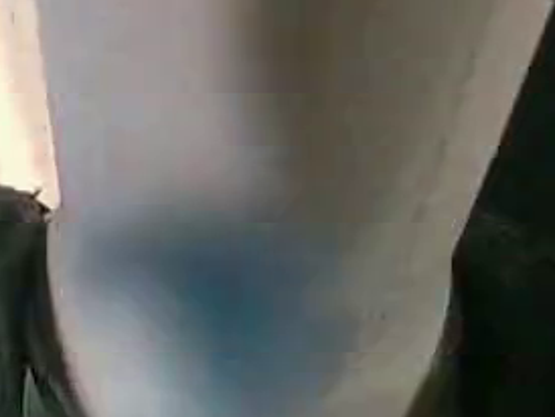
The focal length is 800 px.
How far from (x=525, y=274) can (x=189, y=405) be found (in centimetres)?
3.3

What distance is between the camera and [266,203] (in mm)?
58

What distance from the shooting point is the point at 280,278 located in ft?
0.21

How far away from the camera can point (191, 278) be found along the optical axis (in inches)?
2.52

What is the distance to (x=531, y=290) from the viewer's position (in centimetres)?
7.5

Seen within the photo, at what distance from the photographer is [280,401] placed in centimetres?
7.3

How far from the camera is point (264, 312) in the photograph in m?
0.07

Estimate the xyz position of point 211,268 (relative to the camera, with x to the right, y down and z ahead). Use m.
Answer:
(-0.005, 0.005, 0.063)

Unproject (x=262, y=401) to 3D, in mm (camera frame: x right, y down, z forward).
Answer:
(-2, 17, 73)

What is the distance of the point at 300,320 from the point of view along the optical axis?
0.07m

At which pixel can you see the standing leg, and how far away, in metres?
(278, 35), 0.049 metres

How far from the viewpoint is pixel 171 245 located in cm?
6.2
